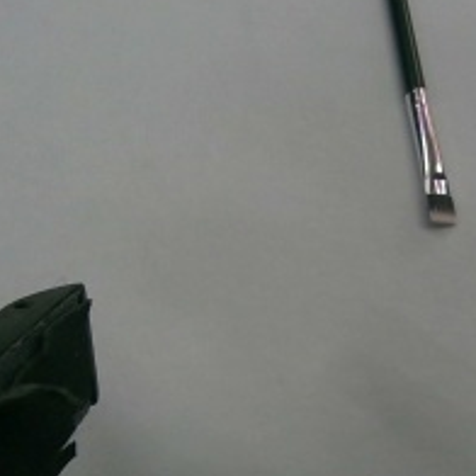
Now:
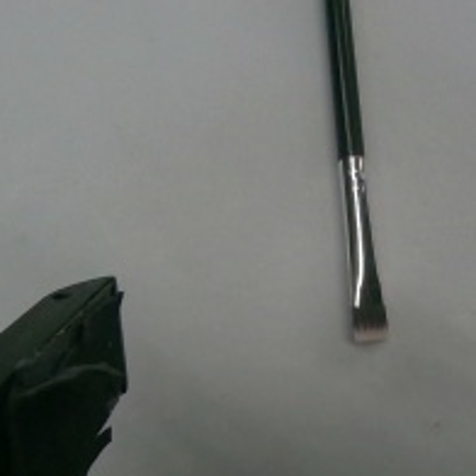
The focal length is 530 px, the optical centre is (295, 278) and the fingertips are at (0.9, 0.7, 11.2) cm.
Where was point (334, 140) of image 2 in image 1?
[399, 80]
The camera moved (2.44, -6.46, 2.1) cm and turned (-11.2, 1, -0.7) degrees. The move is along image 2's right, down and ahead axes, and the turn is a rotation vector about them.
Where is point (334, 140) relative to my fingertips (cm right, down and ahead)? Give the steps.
In image 1: (399, 80)
Lens distortion: small
With the camera's turn undone = (399, 80) rotated by (11.2, -1, 0.7) degrees = (403, -47)
Parallax in y = -47 - 140 = -187 px
Pixels from centre = -47 - 278 = -325 px
Depth = (focal length * move down - pixels from centre * move ahead) / parallax = (530 * (-6.46) - (-325) * 2.1) / (-187) = (-3423.8 - (-682.5)) / (-187) = -2741.3 / (-187) = 14.7 cm
Right of the camera = (x - centre x) * depth / focal length = (334 - 295) * 14.7 / 530 = 1.1 cm
Down from the camera = (y - centre y) * depth / focal length = (140 - 278) * 14.7 / 530 = -3.8 cm
From the fingertips = (right, down, depth) - fingertips = (1.1, -3.8, 14.7) - (0.9, 0.7, 11.2) = (0.2, -4.5, 3.5) cm
If I closed now, would that point be between the fingertips? no
